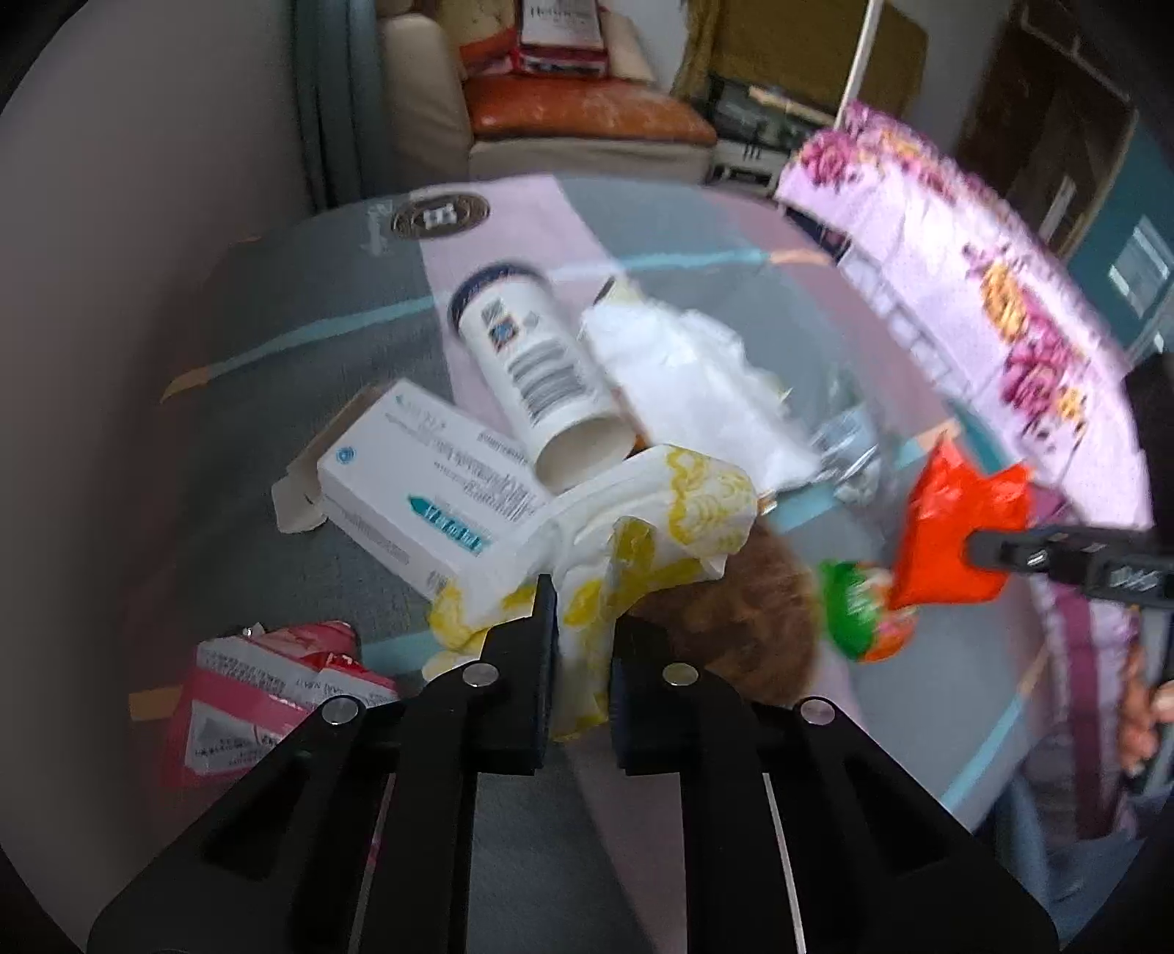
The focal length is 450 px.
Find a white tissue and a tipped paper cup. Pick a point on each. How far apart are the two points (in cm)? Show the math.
White tissue: pixel (698, 390), depth ~ 21.1 cm
Tipped paper cup: pixel (536, 368), depth ~ 16.8 cm
Difference across the image ~ 7.4 cm
Depth difference = 21.1 - 16.8 = 4.3 cm
Straight-line distance = sqrt(difference across the image**2 + depth difference**2) = sqrt(7.4**2 + 4.3**2) = 8.6 cm
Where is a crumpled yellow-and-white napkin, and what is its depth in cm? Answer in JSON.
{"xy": [661, 507], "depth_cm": 10.5}
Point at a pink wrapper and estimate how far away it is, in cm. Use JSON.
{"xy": [257, 698], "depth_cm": 11.5}
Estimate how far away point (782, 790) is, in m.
0.061
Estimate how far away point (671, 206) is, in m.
0.365
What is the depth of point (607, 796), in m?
0.146
